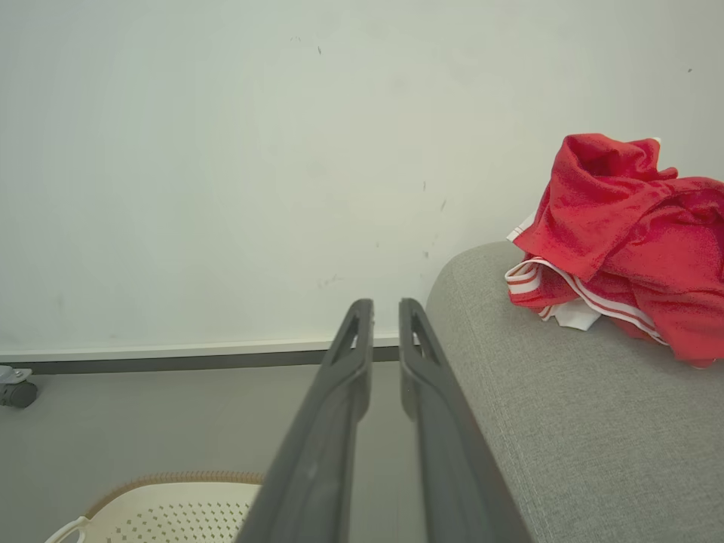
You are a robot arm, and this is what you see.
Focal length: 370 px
**Question:** Looking at this photo, what's the depth of pixel <81, 157>?
**Answer:** Judging by eye, pixel <81, 157> is 66.8 centimeters from the camera.

**Question:** Distance of pixel <613, 251> from camera < 10 centimeters? (Y/N)
**Answer:** N

**Question:** What distance is there between pixel <681, 425> and pixel <582, 308>?
**Answer:** The direct distance between pixel <681, 425> and pixel <582, 308> works out to 11.9 centimeters.

**Question:** Which one is less deep in the scene, pixel <477, 169> or pixel <681, 425>?
**Answer:** Comparing pixel <477, 169> with pixel <681, 425>, the nearer to the camera is pixel <681, 425>.

**Question:** I'd like the distance from the camera to pixel <470, 174>.
**Answer:** Judging by eye, pixel <470, 174> is 61.8 centimeters from the camera.

